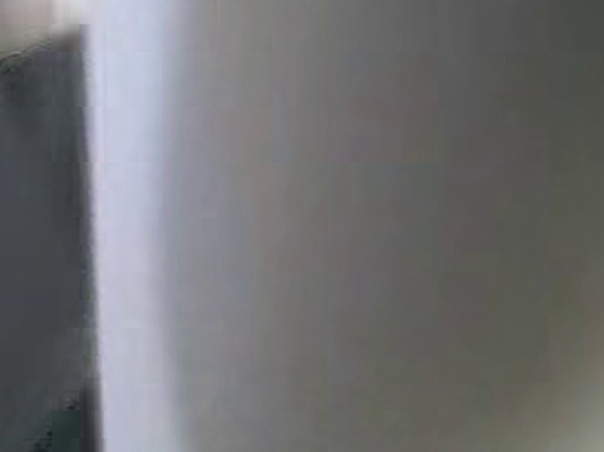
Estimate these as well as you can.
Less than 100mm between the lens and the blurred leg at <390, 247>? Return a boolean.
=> true
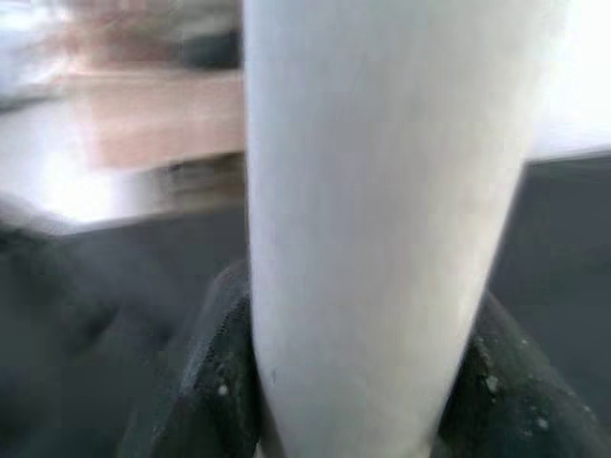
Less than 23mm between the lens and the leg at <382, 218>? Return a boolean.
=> false
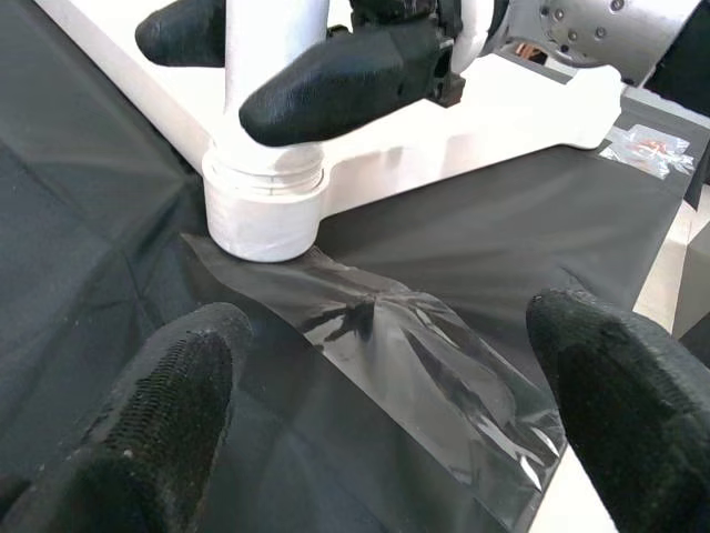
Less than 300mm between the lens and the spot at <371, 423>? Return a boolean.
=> true
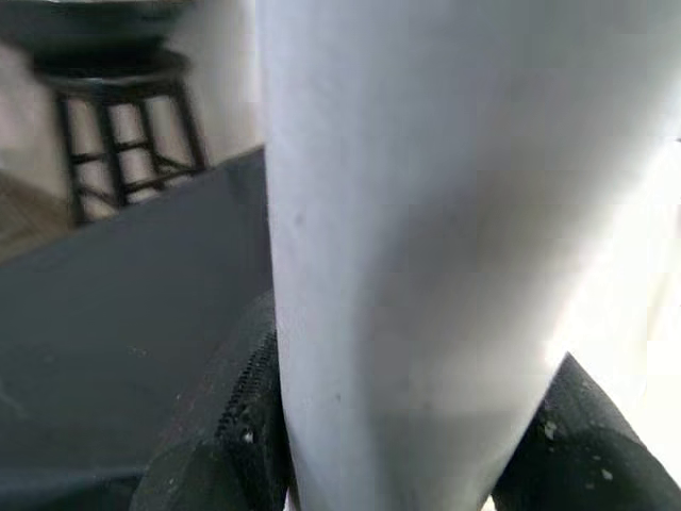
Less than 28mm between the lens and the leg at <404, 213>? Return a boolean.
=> false
